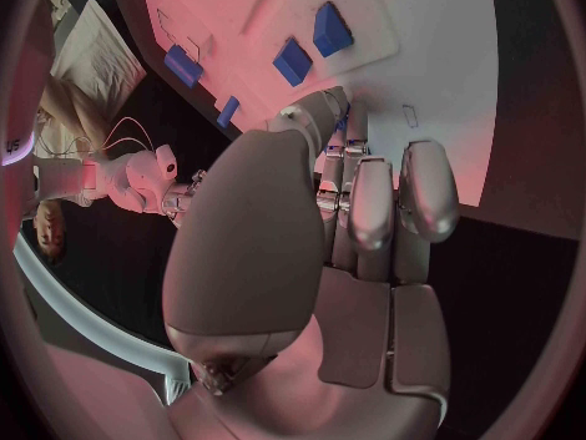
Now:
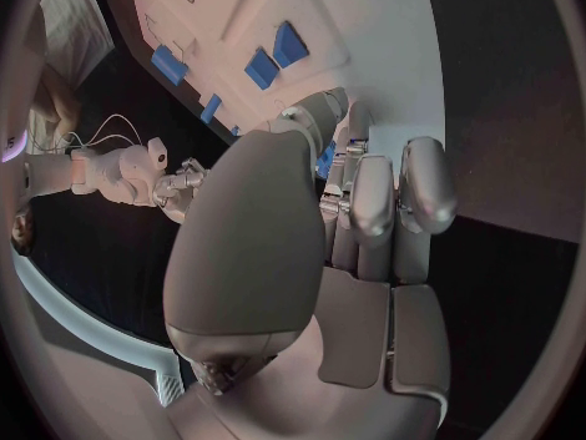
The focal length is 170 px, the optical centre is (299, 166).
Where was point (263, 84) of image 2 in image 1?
[296, 79]
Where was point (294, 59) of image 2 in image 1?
[337, 47]
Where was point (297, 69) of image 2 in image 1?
[336, 61]
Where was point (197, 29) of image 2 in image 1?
[214, 23]
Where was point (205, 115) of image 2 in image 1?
[221, 120]
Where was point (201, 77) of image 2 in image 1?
[217, 79]
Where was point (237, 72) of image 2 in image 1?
[259, 70]
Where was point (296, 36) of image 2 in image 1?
[340, 20]
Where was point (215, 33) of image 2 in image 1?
[235, 23]
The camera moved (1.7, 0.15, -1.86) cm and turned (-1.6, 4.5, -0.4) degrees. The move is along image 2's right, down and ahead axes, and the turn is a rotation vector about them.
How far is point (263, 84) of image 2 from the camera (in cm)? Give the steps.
Same point in image 1: (296, 79)
Lens distortion: too large to triangulate
Depth by eye ~ 12.0 cm
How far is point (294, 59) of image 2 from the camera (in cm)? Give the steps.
Same point in image 1: (337, 47)
Lens distortion: too large to triangulate
Depth by eye ~ 9.3 cm
